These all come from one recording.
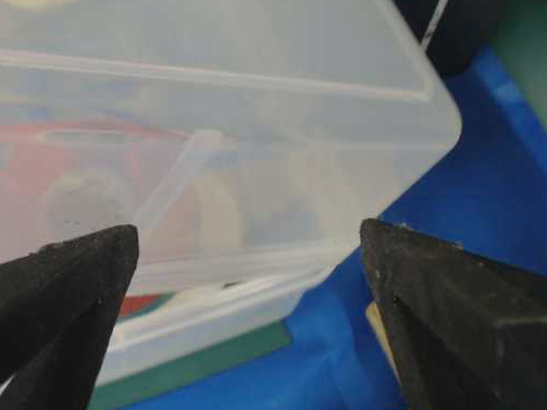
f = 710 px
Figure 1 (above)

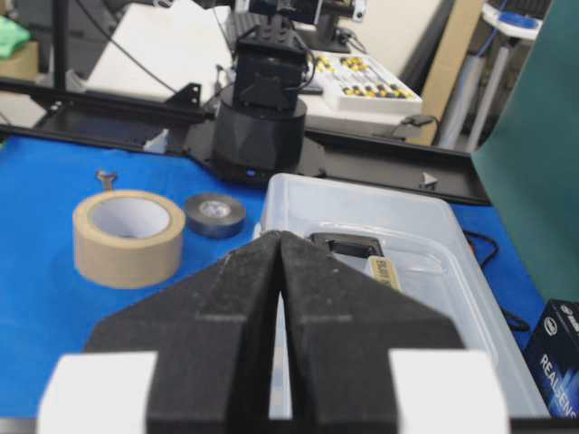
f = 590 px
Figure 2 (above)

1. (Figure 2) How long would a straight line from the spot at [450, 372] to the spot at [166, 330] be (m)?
0.040
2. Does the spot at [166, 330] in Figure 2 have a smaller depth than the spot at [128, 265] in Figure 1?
yes
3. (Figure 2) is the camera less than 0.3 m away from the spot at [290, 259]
yes
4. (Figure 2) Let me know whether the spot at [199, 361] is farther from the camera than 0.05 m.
yes
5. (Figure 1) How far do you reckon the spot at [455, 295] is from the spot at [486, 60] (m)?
0.372
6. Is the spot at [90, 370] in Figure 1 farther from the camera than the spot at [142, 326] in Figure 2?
yes
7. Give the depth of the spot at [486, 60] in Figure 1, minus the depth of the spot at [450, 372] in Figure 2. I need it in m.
0.365
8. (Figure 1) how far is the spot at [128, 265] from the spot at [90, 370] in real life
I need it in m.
0.032
